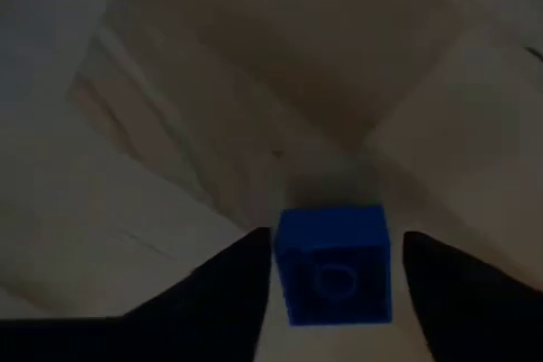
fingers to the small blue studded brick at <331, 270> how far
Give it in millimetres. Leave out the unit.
9
